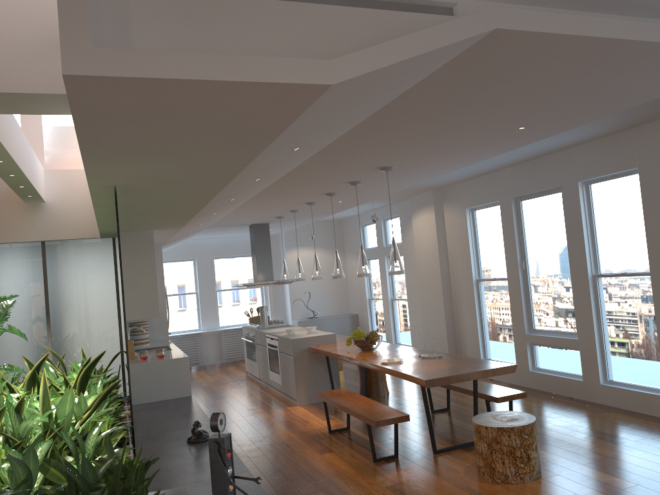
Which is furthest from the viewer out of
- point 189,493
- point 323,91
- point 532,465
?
point 532,465

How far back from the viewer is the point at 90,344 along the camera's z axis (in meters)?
6.72

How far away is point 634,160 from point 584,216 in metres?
0.84

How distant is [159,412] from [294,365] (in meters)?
1.89

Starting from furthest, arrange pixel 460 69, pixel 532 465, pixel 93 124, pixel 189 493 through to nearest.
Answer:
pixel 532 465 > pixel 189 493 > pixel 460 69 > pixel 93 124

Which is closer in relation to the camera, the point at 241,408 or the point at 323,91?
the point at 323,91

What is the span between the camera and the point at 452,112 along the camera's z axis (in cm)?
354

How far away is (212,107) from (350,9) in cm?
66

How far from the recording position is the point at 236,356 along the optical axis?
1162 centimetres

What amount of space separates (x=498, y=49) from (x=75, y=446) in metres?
3.07

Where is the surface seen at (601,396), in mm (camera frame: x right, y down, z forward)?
(2816, 1551, 5940)

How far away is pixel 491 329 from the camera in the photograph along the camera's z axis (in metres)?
7.72

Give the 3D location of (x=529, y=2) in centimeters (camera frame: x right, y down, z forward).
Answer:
(88, -108, 252)

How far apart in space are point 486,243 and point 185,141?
230 inches

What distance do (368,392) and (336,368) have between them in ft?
1.65

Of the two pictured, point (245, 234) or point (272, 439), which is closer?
point (272, 439)

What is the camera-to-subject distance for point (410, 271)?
9.56m

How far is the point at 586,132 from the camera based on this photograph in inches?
211

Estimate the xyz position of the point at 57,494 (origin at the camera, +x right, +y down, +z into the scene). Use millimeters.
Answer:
(-1335, 1206, 2795)

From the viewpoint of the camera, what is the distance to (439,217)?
27.9 feet

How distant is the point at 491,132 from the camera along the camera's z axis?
4.19 meters

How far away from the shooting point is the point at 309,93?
2.10 metres
